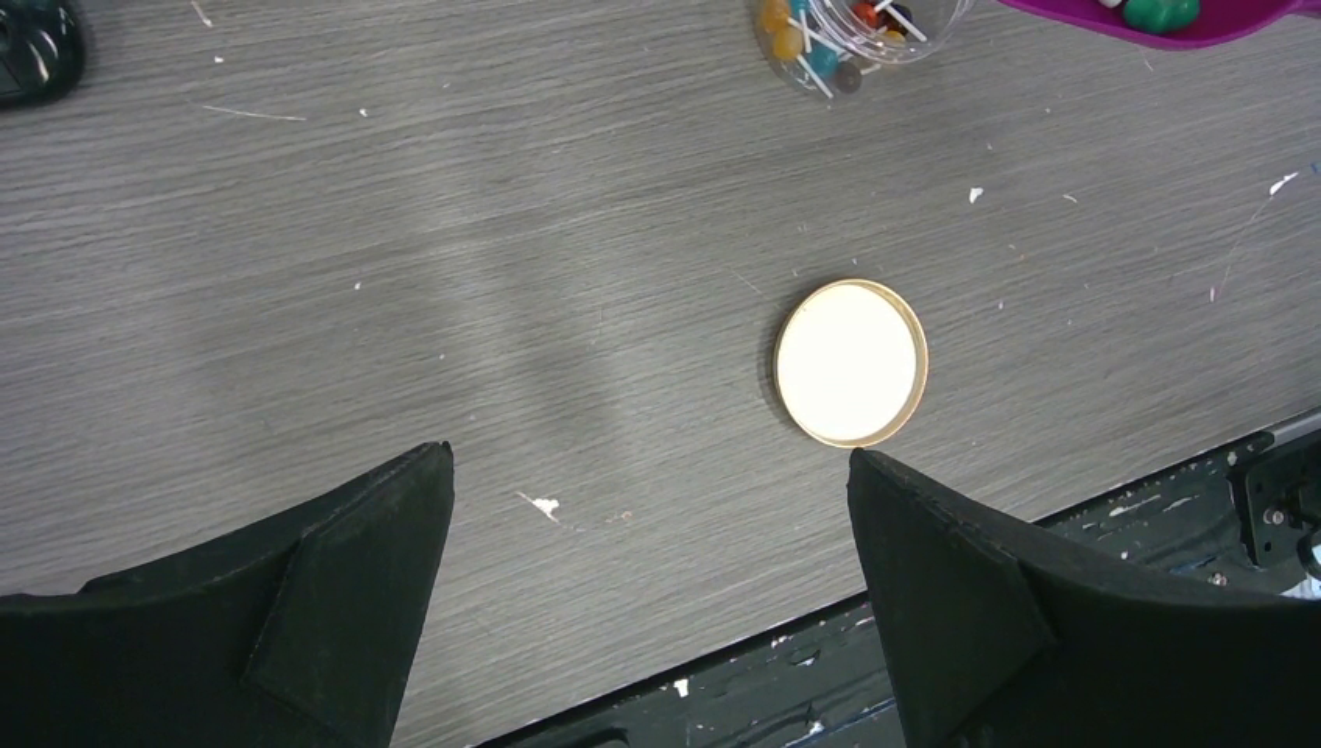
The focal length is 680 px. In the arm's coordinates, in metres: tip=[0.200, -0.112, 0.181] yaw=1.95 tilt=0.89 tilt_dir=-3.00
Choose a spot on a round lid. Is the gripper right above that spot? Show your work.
Round lid: pixel (851, 349)
Going straight down, the gripper lands at: (554, 410)
Error right in the image ≈ 0.151 m
Error up in the image ≈ 0.028 m
Image right, in the arm's axes = (cos(yaw), sin(yaw)) = (cos(1.95), sin(1.95)) = (-0.370, 0.929)
Image up, in the arm's axes = (-sin(yaw), cos(yaw)) = (-0.929, -0.370)
Move = error right × image right + error up × image up = 0.151 × (-0.370, 0.929) + 0.028 × (-0.929, -0.370) = (-0.082, 0.130) m
New position = tip + move = (0.200, -0.112) + (-0.082, 0.130) = (0.118, 0.018) m
Distance to move = √((-0.082)² + 0.130²) = 0.154 m
Lined up (within 0.02 m)? 0.154 ≥ 0.02, so no
